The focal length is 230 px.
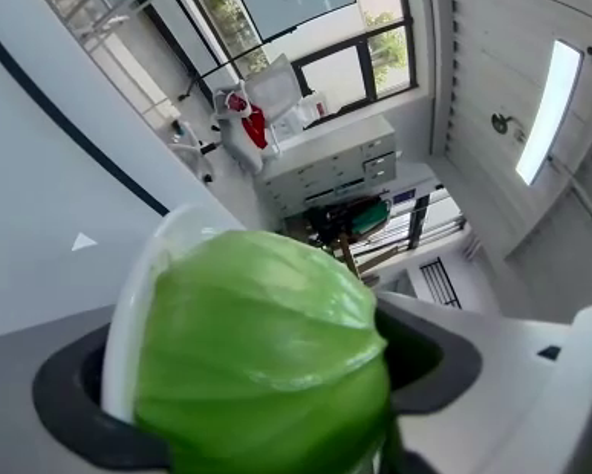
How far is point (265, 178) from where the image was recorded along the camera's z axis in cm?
279.1

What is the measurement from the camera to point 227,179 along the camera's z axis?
6.903 ft

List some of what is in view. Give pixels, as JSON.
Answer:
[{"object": "cabbage", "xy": [262, 376]}]

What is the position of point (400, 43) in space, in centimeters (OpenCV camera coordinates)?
(138.1, -226.3, 215.8)

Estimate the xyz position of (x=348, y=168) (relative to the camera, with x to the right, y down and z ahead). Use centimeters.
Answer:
(67.6, -84.5, 286.2)

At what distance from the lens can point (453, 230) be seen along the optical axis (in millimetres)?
6519

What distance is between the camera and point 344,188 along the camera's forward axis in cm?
319.7

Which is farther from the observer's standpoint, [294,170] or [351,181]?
[351,181]

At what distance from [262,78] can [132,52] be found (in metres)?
0.990

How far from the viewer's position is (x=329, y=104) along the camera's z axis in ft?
6.985

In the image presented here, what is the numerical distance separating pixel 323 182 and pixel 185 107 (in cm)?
194.0

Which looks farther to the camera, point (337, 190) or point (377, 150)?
point (337, 190)

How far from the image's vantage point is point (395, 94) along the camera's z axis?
270.9 centimetres

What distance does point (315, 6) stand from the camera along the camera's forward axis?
4.297 ft

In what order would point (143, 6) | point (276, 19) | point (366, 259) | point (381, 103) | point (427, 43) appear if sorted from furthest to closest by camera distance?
point (366, 259) → point (381, 103) → point (427, 43) → point (276, 19) → point (143, 6)

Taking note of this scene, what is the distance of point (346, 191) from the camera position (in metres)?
3.262

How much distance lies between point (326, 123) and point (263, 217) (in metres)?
1.545

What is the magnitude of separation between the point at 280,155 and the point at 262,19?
167.7 cm
